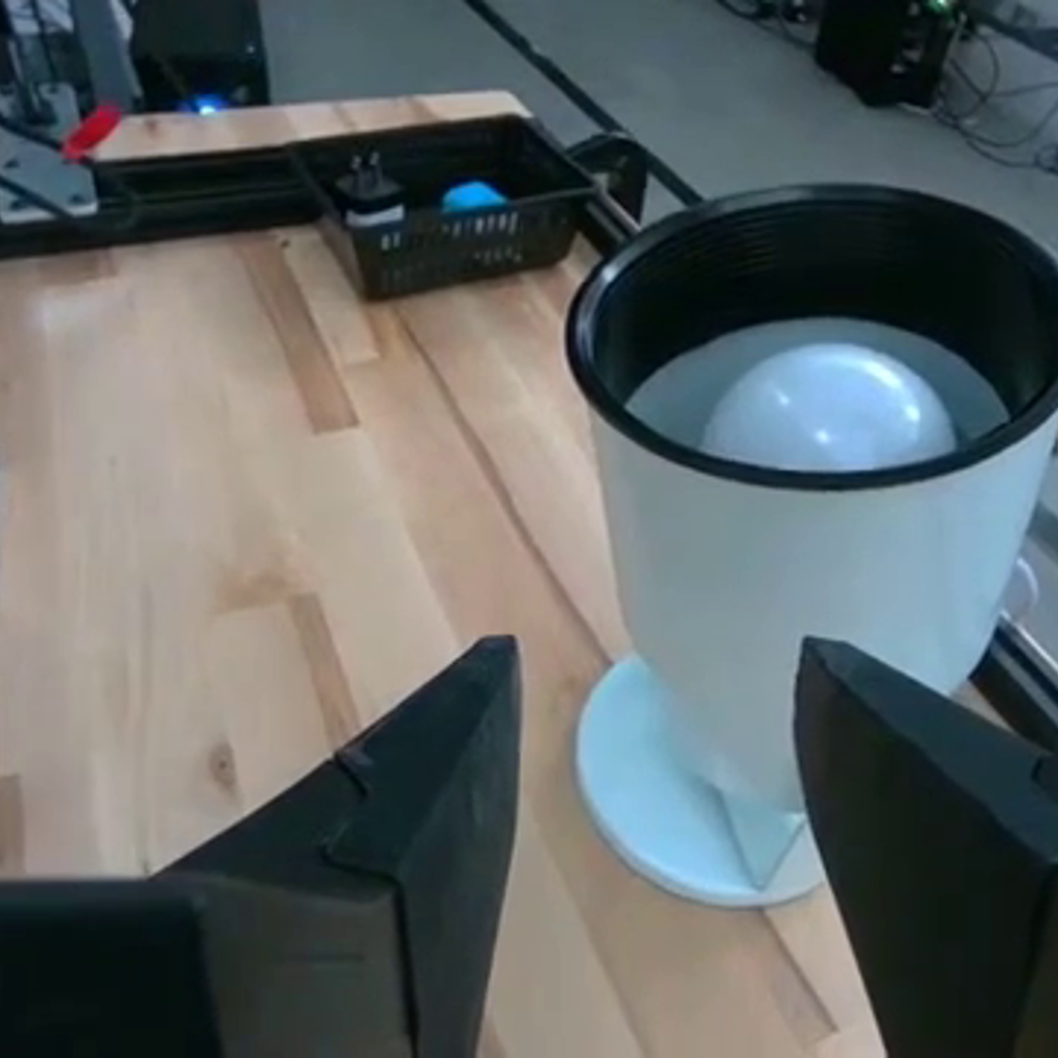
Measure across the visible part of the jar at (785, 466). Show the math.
True size ≈ 21.3 cm
Opposite edges: (657, 881), (873, 185)
Apparent size = √((873 − 657)² + (881 − 185)²) = 729 px
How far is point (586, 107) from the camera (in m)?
2.96
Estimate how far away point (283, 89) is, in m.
2.86
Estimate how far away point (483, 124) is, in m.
0.59
